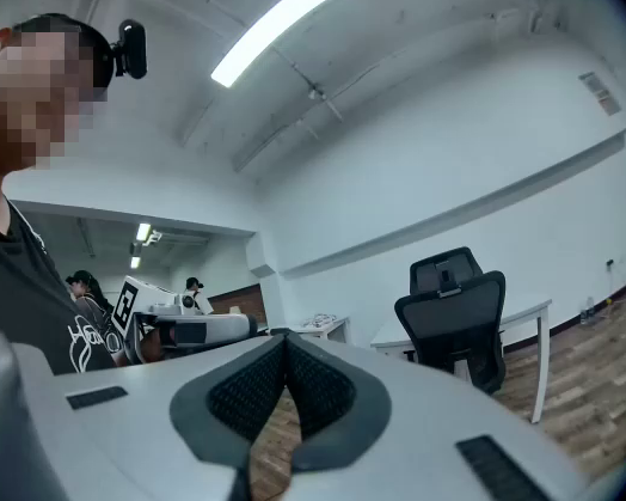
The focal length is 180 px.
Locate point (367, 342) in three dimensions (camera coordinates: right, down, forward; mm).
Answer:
(656, 1080, 2000)

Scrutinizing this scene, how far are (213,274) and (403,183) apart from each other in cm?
396.2

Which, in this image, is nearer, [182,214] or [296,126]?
[182,214]

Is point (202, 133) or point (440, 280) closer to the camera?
point (440, 280)

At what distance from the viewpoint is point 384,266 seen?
1.934 metres

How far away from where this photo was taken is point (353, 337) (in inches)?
82.62

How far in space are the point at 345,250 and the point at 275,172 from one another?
1.702 m

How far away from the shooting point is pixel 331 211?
7.123 ft

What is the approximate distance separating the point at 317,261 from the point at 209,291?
295.7 centimetres

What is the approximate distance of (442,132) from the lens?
1446mm

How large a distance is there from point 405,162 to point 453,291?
152.9 centimetres

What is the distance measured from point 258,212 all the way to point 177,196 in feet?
4.276

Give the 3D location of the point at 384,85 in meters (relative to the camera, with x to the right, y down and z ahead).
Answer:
(0.940, -1.990, 1.683)

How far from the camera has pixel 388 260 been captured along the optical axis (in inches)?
75.14

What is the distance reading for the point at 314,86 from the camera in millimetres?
1502

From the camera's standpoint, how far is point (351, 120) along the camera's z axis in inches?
78.69

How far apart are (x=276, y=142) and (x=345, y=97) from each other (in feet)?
3.680

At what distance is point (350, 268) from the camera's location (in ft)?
7.036

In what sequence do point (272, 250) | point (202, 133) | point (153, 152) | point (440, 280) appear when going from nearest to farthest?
point (440, 280) < point (153, 152) < point (202, 133) < point (272, 250)

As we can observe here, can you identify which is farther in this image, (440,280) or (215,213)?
(215,213)

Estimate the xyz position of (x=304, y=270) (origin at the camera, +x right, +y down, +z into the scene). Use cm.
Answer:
(-12.2, 28.5, 250.4)

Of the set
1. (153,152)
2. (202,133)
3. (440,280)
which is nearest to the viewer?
(440,280)

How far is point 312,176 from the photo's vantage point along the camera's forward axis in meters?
2.323
